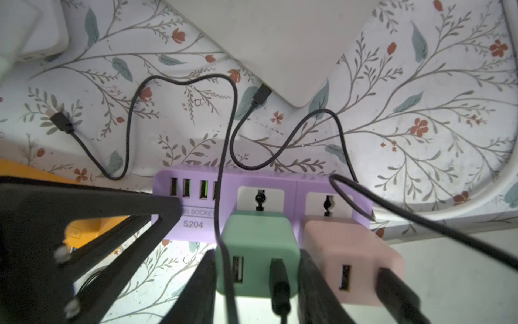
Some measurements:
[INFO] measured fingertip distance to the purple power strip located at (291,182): 55 millimeters.
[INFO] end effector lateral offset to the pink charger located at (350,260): Right: 47 millimeters.
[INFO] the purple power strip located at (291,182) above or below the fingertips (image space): Above.
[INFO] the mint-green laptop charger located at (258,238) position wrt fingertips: Right: 0 millimeters, up: 13 millimeters and forward: 2 millimeters.
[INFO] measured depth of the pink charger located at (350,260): 92 millimeters.
